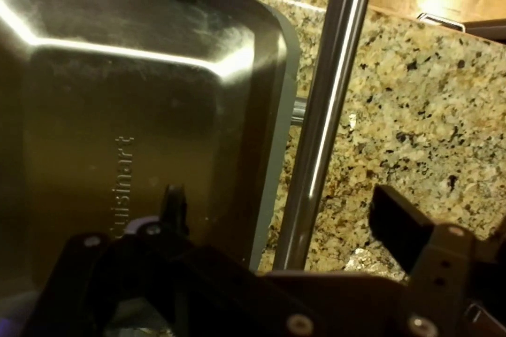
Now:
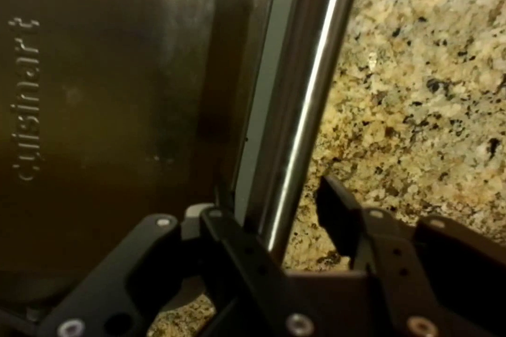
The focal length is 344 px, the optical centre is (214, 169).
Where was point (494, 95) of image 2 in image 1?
[449, 142]
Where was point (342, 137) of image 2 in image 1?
[332, 179]
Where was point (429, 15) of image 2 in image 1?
[394, 86]
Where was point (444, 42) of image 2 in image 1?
[407, 105]
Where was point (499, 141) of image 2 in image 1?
[456, 177]
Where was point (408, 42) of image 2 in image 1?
[379, 106]
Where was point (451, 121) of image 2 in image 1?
[417, 164]
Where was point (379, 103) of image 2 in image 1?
[360, 152]
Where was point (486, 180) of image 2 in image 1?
[449, 208]
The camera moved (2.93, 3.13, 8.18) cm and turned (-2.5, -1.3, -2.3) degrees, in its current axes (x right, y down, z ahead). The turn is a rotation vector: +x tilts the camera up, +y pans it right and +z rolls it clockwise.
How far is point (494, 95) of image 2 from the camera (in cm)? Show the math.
In image 1: (449, 142)
Lens distortion: small
With the camera's turn undone = (449, 142) rotated by (2.5, 1.3, 2.3) degrees = (463, 136)
Disparity in y = 136 - 95 = 41 px
Pixels from centre = 136 - 169 = -33 px
Depth = (focal length * move down - pixels from centre * move ahead) / disparity = (344 * 3.13 - (-33) * 8.18) / 41 = (1076.72 - (-269.94)) / 41 = 1346.66 / 41 = 32.8 cm
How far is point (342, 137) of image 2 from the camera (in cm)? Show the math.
In image 1: (332, 179)
Lens distortion: small
With the camera's turn undone = (332, 179) rotated by (2.5, 1.3, 2.3) degrees = (341, 169)
Disparity in y = 169 - 137 = 32 px
Pixels from centre = 169 - 169 = 0 px
Depth = (focal length * move down - pixels from centre * move ahead) / disparity = (344 * 3.13 - 0 * 8.18) / 32 = (1076.72 - 0) / 32 = 1076.72 / 32 = 33.6 cm
